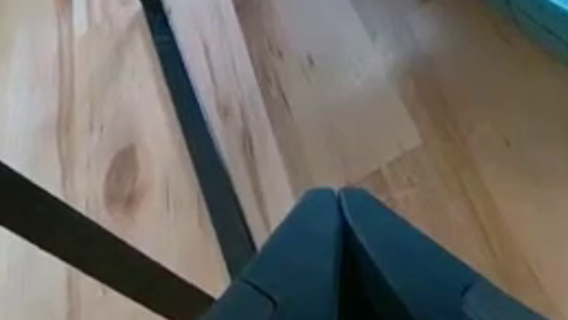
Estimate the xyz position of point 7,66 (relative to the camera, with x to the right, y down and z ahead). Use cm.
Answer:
(-14.6, -4.9, 37.1)

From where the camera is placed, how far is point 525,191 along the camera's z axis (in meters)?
0.185

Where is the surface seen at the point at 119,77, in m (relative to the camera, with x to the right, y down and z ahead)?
(-0.072, -0.036, 0.310)

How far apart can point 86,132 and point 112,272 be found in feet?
0.529

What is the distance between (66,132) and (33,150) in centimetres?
2.0

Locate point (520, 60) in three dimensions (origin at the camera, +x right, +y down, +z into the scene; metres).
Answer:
(0.068, -0.029, 0.205)

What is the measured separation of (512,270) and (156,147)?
0.144 m

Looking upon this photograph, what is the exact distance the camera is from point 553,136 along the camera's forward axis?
0.188 meters

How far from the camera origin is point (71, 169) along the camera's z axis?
0.295 meters

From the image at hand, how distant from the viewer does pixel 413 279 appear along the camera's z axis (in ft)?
0.249

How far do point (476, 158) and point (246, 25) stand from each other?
0.120 m

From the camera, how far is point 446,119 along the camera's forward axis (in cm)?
20.8

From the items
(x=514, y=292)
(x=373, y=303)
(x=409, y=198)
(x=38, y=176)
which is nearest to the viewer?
(x=373, y=303)

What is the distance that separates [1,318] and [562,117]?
210 mm

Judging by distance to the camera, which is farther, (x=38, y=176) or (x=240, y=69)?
(x=38, y=176)

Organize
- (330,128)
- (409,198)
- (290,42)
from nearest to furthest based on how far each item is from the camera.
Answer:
(409,198)
(330,128)
(290,42)

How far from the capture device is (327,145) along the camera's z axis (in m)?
0.227

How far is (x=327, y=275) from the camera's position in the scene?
0.254 ft

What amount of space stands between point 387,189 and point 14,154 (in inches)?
7.56

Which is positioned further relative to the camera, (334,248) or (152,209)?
(152,209)

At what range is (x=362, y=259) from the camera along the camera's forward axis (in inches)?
3.31

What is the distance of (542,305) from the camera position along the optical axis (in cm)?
16.9

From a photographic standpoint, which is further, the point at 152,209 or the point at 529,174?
the point at 152,209
